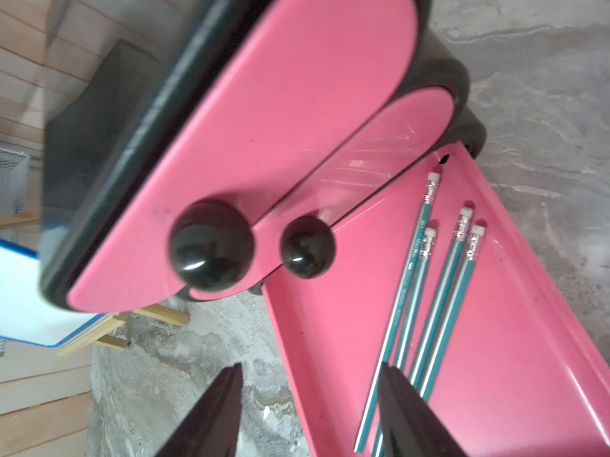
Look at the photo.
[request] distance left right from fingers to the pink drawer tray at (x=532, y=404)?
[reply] Right: 11.8 centimetres.
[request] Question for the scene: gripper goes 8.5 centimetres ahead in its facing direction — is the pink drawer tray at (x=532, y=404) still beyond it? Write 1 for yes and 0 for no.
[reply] 0
